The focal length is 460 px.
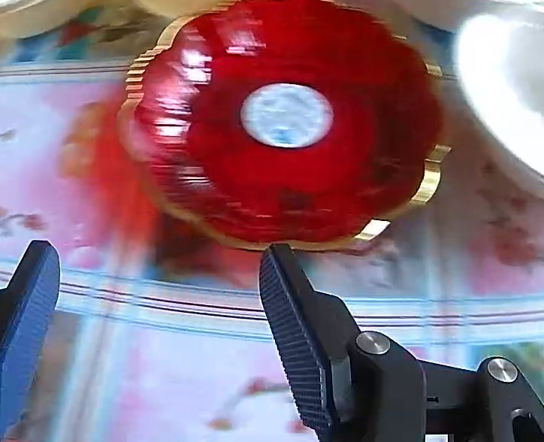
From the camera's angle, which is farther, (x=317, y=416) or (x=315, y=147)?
(x=315, y=147)

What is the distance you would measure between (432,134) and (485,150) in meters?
0.047

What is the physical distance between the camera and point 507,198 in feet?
0.726

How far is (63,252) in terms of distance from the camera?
210mm

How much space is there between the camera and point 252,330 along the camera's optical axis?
0.639 ft

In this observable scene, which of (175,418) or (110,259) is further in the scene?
(110,259)

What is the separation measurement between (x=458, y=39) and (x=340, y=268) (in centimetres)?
13.0

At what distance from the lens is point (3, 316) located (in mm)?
80

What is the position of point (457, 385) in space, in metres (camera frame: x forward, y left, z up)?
(0.083, -0.038, -0.033)

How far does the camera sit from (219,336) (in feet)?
0.633

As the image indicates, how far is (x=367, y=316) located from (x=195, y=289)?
0.076m

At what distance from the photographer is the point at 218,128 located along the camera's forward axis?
0.241 m

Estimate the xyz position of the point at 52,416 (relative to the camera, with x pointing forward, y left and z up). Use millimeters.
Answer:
(172, 88, -88)

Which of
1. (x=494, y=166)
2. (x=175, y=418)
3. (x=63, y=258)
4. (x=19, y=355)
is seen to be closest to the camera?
(x=19, y=355)

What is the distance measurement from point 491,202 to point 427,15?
126 millimetres

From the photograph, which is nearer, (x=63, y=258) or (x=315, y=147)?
(x=63, y=258)

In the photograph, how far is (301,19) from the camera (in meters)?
0.254

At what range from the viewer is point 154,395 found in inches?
7.08

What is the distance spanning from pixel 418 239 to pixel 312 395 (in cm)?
14.5

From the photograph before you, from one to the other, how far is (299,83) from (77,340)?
17.9 centimetres

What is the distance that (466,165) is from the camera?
231mm

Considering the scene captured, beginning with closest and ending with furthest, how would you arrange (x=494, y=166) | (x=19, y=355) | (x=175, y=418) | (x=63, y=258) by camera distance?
(x=19, y=355) → (x=175, y=418) → (x=63, y=258) → (x=494, y=166)

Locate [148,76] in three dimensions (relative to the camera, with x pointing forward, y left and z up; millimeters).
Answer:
(228, 64, 76)
